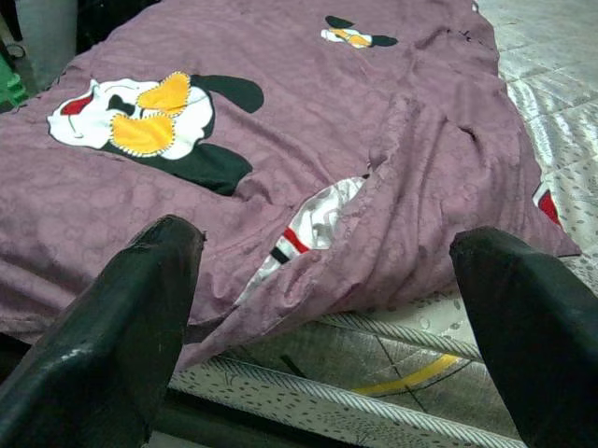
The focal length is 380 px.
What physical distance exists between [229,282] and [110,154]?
0.642 feet

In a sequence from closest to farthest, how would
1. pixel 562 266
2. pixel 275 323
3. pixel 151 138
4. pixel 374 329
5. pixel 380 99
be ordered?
pixel 562 266 < pixel 275 323 < pixel 374 329 < pixel 151 138 < pixel 380 99

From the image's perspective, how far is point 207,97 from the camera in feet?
1.47

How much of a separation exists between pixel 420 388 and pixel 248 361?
144 millimetres

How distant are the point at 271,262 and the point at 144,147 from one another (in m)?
0.22

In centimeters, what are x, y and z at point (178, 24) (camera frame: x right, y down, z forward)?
(-19.8, -32.2, 62.4)

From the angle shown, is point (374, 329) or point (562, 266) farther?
point (374, 329)

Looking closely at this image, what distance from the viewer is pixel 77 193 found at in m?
0.30

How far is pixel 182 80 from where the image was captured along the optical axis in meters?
0.47

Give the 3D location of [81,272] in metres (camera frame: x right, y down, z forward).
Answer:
(-0.158, 0.038, 0.276)

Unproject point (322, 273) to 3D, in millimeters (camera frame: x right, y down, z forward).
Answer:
(15, 35, 245)

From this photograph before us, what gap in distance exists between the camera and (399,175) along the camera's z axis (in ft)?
0.92

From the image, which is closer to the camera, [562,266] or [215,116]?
[562,266]

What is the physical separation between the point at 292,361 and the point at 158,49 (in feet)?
1.58

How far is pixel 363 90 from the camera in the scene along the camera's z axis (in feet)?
1.64

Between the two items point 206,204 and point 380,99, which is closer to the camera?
point 206,204

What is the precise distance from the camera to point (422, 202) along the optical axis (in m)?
0.28

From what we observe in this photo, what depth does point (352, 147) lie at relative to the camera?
1.388 ft

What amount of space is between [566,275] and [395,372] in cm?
25.8

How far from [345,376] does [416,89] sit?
1.318ft

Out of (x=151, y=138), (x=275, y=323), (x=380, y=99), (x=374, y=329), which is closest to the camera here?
(x=275, y=323)

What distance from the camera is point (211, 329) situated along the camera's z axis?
25.5 cm

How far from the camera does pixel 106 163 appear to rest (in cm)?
33.1
